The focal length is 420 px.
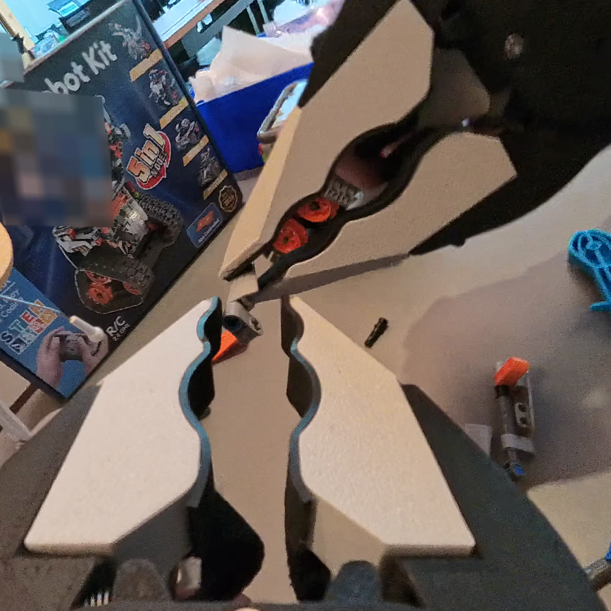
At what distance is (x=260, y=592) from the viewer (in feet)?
0.704

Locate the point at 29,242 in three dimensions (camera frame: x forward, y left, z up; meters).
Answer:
(0.341, 0.240, 0.053)

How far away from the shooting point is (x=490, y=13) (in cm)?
13.5

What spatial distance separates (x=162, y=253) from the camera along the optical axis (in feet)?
1.472

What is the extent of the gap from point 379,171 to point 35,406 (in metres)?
0.408

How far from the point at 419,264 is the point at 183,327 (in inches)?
10.85

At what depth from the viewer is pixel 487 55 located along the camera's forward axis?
0.142m

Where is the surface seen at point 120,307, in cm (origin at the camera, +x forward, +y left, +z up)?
(41.4, 19.4, -0.4)

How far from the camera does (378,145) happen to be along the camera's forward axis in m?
0.174

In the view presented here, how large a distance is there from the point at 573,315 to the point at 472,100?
179mm

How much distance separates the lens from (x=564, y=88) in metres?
0.142

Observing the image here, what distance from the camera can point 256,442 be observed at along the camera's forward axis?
0.931ft

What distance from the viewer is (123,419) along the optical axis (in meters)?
0.079

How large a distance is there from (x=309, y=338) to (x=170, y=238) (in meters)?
0.383

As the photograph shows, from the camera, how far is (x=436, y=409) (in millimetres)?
90

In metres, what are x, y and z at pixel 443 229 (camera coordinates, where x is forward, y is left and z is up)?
(0.156, -0.045, 0.024)
